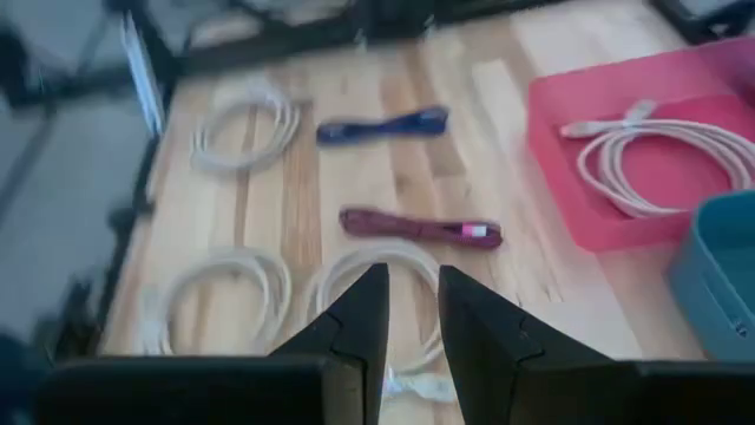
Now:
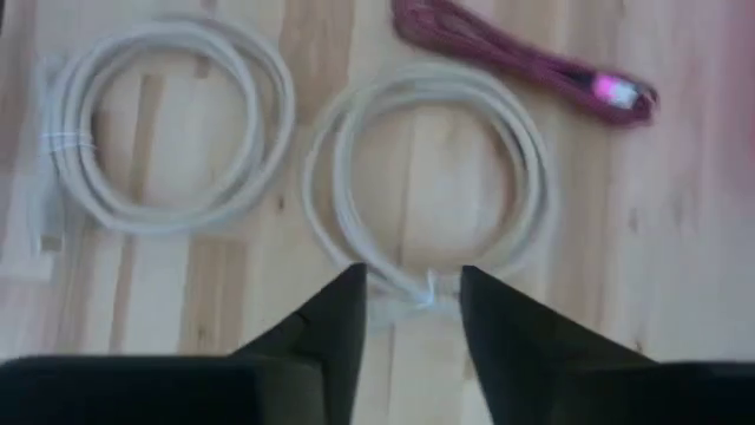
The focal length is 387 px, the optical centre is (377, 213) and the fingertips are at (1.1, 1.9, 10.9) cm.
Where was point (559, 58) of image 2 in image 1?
[440, 221]
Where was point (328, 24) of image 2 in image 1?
[306, 236]
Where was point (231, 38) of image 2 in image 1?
[253, 253]
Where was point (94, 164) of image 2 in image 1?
[168, 344]
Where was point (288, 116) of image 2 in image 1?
[287, 291]
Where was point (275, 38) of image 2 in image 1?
[277, 248]
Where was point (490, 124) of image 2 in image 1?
[413, 269]
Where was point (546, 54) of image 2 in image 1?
[432, 221]
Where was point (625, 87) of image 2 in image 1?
[481, 226]
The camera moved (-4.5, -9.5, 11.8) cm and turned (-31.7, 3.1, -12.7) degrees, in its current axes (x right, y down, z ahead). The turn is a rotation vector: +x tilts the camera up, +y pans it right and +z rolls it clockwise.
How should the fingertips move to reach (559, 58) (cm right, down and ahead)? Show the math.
Match in image 1: (440, 221)
Lens distortion: small
Without the rotation = (440, 221) rotated by (31.7, -3.1, 12.7) degrees = (449, 2)
Shift in x = 449 - 559 = -110 px
Pixels from centre = 449 - 377 = 72 px
Depth = (focal length * move right - pixels from centre * move ahead) / shift = (387 * (-4.5) - 72 * 11.8) / (-110) = (-1741.5 - 849.6) / (-110) = -2591.1 / (-110) = 23.6 cm
Right of the camera ~ 11.2 cm
Down from the camera ~ -9.5 cm
From the fingertips = (right, down, depth) - fingertips = (11.2, -9.5, 23.6) - (1.1, 1.9, 10.9) = (10.1, -11.4, 12.7) cm
Would closing now pinch that exact spot? no
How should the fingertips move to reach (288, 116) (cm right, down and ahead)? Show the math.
Match in image 1: (287, 291)
Lens distortion: small
Without the rotation = (287, 291) rotated by (31.7, -3.1, 12.7) degrees = (267, 44)
Shift in y = 44 - 116 = -72 px
Pixels from centre = 44 - 213 = -169 px
Depth = (focal length * move down - pixels from centre * move ahead) / shift = (387 * (-9.5) - (-169) * 11.8) / (-72) = (-3676.5 - (-1994.2)) / (-72) = -1682.3 / (-72) = 23.4 cm
Right of the camera = (x - centre x) * depth / focal length = (288 - 377) * 23.4 / 387 = -5.4 cm
Down from the camera = (y - centre y) * depth / focal length = (116 - 213) * 23.4 / 387 = -5.9 cm
From the fingertips = (right, down, depth) - fingertips = (-5.4, -5.9, 23.4) - (1.1, 1.9, 10.9) = (-6.5, -7.8, 12.5) cm
Would closing now pinch that exact spot? no
